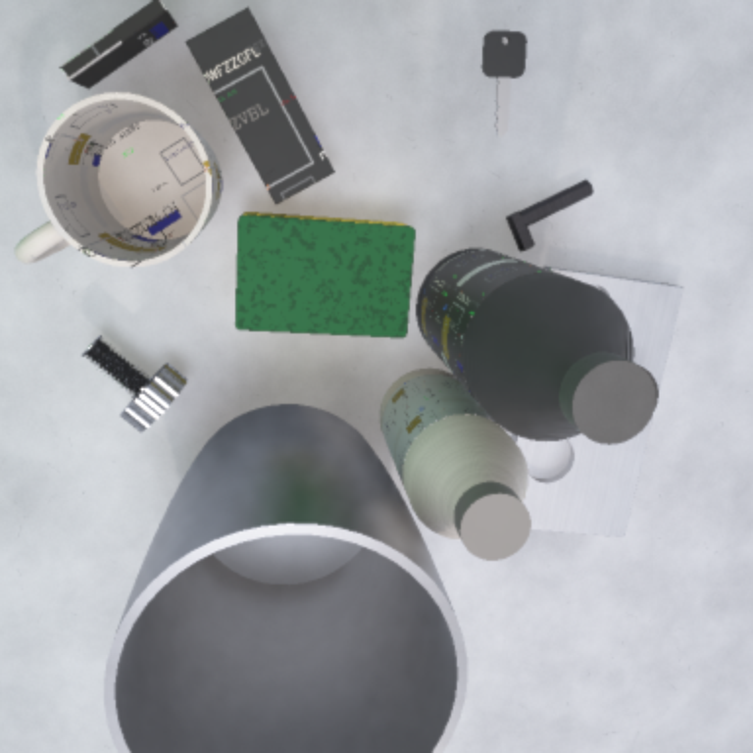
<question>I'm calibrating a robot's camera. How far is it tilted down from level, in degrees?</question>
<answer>about 74°</answer>
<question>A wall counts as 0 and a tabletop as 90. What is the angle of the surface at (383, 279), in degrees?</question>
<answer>about 90°</answer>
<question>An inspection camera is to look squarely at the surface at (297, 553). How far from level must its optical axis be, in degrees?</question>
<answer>about 90°</answer>
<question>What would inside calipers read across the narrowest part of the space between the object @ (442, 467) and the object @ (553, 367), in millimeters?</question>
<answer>about 6 millimetres</answer>
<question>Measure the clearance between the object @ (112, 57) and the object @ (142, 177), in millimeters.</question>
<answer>about 22 millimetres</answer>
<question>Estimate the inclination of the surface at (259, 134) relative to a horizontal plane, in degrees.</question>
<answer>about 0°</answer>
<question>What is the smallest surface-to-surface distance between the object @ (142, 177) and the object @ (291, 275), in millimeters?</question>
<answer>about 12 millimetres</answer>
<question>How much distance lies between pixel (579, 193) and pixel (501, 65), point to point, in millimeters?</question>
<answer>about 82 millimetres</answer>
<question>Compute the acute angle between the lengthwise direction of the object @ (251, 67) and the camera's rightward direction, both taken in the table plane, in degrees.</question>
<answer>about 62°</answer>
